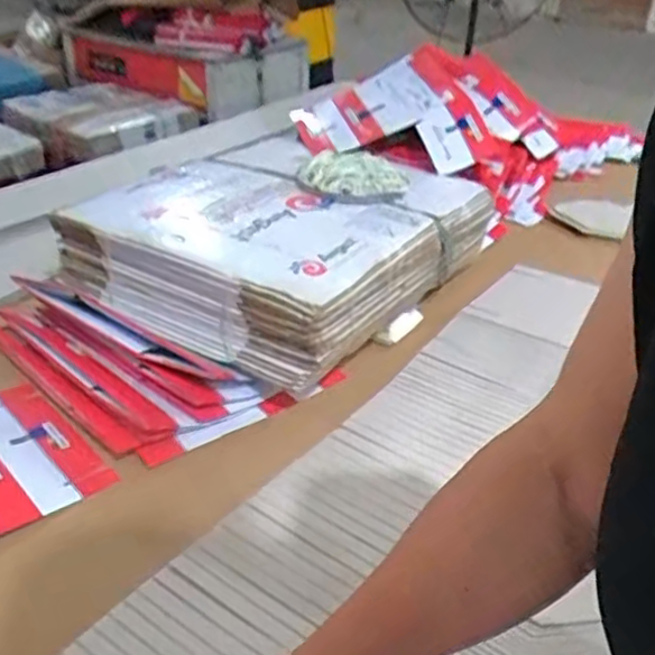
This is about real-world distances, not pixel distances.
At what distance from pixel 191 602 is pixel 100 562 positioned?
129mm

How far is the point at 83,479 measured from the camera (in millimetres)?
764

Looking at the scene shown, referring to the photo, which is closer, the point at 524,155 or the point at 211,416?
the point at 211,416

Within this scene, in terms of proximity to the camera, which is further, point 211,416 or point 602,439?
point 211,416

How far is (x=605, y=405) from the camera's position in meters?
0.372

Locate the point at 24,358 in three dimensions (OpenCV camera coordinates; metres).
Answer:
(-0.384, 0.039, 0.885)

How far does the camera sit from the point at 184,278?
0.883 m

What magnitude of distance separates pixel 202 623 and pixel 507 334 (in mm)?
594

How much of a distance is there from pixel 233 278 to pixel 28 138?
7.095 ft

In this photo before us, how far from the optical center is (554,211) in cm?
139.4

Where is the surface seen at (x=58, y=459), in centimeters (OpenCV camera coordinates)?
(-30.0, 14.7, 78.1)

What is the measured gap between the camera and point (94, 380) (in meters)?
0.839

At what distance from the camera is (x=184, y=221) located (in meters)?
0.911

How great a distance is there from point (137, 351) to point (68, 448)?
14.0 cm

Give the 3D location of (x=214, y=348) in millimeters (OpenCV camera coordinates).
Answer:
(-143, 26, 883)

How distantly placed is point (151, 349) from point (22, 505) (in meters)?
0.238

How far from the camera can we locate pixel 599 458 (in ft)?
1.247

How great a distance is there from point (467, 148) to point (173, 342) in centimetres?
60.5

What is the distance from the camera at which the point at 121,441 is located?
2.573ft

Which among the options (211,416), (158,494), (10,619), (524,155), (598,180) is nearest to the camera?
(10,619)

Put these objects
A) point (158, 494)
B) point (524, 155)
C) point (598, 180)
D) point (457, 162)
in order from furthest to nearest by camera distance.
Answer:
1. point (598, 180)
2. point (524, 155)
3. point (457, 162)
4. point (158, 494)

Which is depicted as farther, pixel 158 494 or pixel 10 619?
pixel 158 494

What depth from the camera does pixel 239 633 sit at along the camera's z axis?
0.600m
